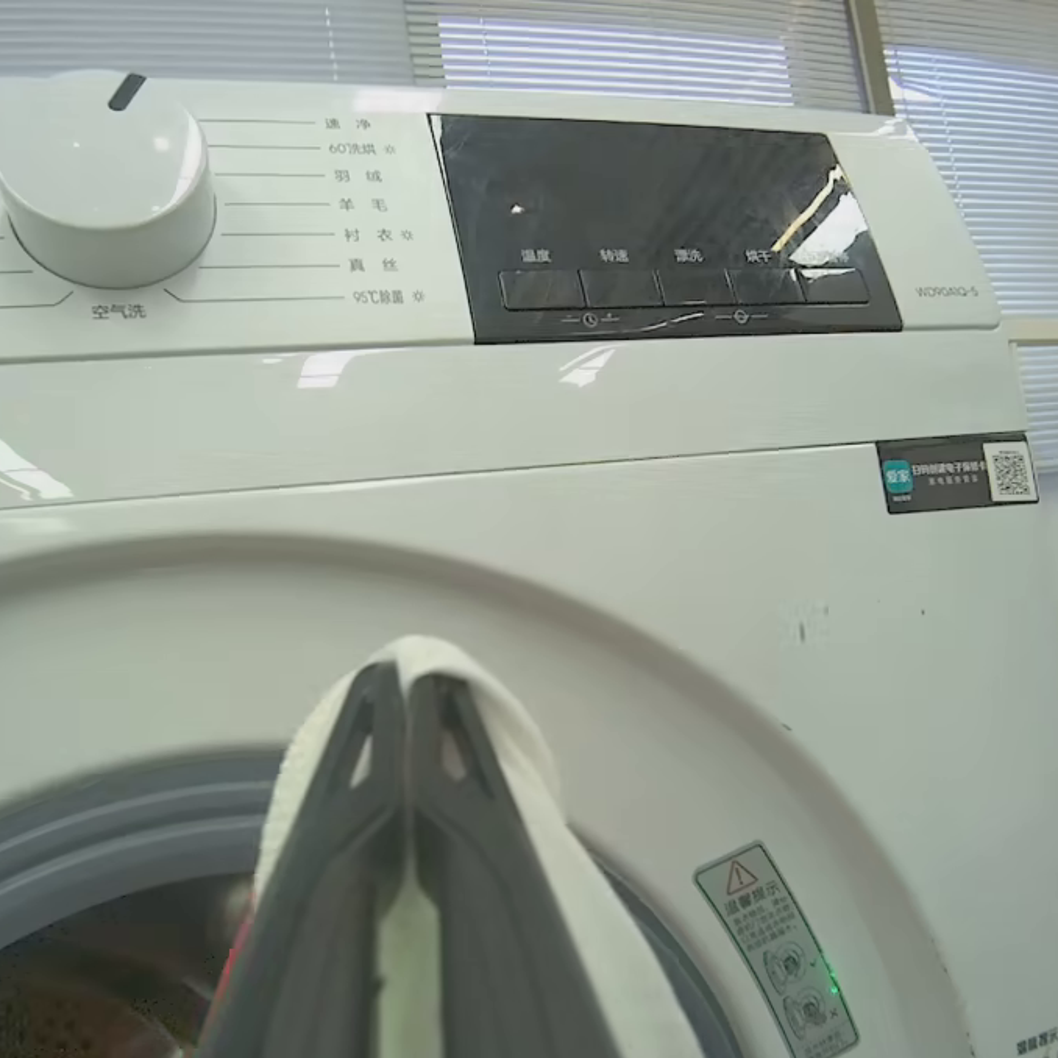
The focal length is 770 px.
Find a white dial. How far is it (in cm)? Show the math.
Pixel: (99, 145)
Opposite edges: (73, 71), (140, 284)
Span in the image = √((140 − 73)² + (284 − 71)²) = 223 px
Physical span ≈ 5.6 cm
Distance from the camera = focal length × physical span ÷ span in the image = 770 × 5.6 ÷ 223 = 19.3 cm
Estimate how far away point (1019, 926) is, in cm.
23.5
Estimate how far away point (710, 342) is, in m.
0.236
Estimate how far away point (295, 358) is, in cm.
20.1
